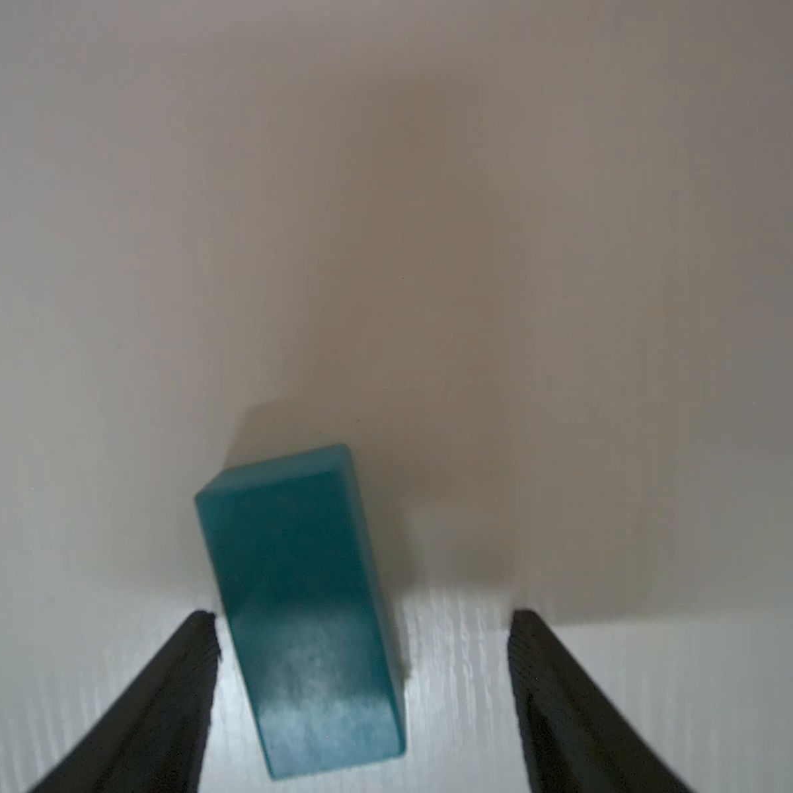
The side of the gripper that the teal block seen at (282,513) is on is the left.
